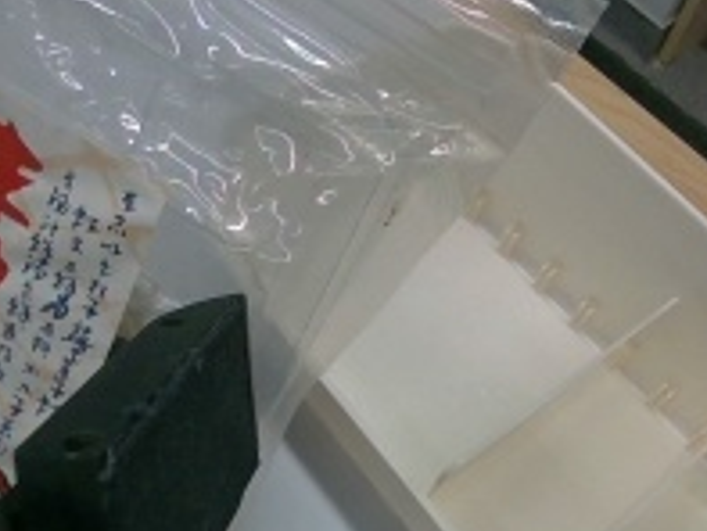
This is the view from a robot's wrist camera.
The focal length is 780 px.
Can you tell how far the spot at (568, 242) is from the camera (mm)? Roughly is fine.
337
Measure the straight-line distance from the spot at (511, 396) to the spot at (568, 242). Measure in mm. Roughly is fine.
73
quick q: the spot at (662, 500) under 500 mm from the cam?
yep
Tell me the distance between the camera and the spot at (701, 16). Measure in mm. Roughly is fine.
1432
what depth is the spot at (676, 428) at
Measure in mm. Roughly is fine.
321
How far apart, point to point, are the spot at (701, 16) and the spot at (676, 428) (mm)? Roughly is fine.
1348
